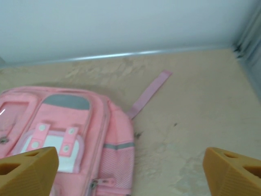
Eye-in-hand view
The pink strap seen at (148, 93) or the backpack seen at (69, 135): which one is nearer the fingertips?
backpack
